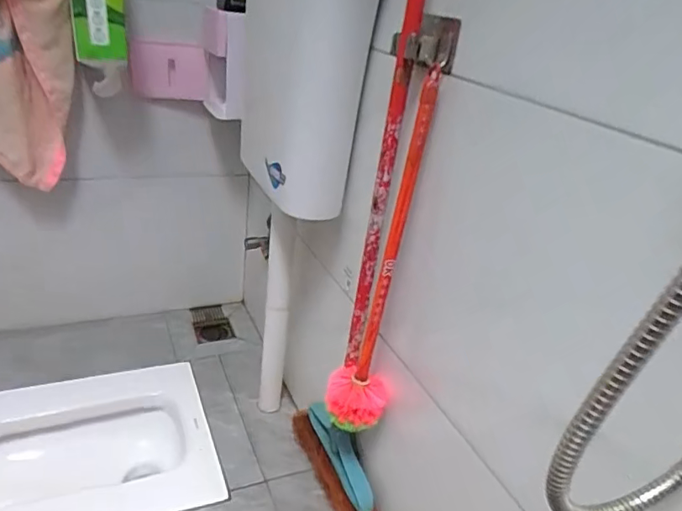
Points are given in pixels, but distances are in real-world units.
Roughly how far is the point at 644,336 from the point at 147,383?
1164 millimetres

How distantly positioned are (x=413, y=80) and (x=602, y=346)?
385mm

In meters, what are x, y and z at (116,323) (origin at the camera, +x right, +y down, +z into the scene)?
(-0.576, 0.173, 1.364)

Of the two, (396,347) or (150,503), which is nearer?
(396,347)

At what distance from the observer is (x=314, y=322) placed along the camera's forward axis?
3.860ft

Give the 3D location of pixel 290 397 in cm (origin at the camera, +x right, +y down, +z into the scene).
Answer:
(-12.1, 33.6, 126.2)

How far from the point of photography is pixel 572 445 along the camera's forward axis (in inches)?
12.02

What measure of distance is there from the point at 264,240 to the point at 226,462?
0.491m

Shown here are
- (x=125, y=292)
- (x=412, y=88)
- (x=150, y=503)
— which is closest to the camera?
(x=412, y=88)

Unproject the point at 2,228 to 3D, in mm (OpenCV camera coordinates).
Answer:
(-792, -64, 1246)

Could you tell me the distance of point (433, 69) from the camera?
0.633 m

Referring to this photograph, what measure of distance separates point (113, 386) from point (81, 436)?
0.400 feet

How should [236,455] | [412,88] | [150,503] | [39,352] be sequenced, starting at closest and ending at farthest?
[412,88] → [150,503] → [236,455] → [39,352]

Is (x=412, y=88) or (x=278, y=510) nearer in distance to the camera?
(x=412, y=88)

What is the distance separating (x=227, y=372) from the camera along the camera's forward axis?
1362mm

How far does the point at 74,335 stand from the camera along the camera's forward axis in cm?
129.1

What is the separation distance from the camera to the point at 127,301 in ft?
5.053

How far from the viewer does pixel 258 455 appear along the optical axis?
1092 millimetres

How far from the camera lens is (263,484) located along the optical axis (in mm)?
1030

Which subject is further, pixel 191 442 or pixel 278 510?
pixel 191 442

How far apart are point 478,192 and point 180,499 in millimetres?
775

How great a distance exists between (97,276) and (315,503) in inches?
33.74

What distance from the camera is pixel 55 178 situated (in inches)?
44.96
